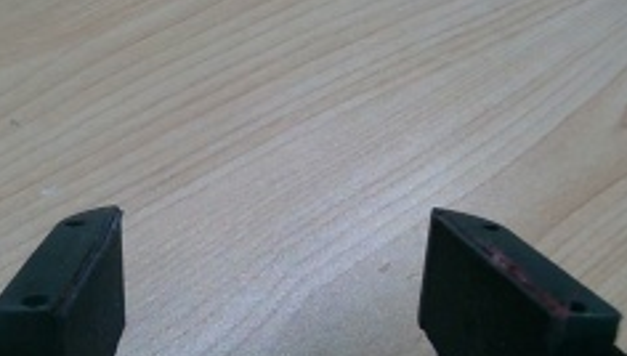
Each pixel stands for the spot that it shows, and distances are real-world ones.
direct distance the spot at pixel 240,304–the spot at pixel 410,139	0.071 metres
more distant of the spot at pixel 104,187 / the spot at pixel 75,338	the spot at pixel 104,187
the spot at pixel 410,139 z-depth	0.170 metres
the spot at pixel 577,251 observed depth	0.148 metres
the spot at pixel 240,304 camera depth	0.130 metres
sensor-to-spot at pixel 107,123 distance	0.164 metres
